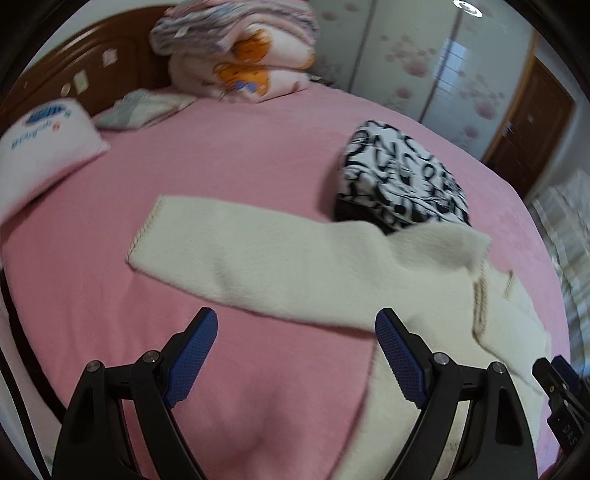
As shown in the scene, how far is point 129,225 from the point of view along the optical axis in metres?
0.302

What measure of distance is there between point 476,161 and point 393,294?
1382mm

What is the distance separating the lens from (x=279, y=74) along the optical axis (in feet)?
2.578

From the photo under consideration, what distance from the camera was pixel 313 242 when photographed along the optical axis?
32.5 centimetres

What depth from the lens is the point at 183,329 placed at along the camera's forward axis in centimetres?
23.0

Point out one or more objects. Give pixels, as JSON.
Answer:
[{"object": "white pillow", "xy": [44, 148]}]

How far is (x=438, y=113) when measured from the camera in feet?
4.654

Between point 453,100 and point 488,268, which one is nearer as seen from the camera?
point 488,268

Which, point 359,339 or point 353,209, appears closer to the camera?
point 359,339

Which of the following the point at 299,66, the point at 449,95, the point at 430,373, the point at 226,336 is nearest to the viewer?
the point at 430,373

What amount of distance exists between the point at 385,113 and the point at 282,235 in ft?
3.785

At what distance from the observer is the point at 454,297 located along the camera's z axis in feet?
1.006

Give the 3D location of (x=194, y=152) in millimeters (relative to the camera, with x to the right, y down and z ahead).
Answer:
(-228, -225, 457)

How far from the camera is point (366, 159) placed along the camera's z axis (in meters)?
0.375

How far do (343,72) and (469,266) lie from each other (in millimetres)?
2078

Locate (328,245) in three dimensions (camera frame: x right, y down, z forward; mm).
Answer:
(51, -6, 327)

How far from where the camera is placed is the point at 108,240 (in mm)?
277

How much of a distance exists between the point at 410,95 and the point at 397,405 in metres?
2.171
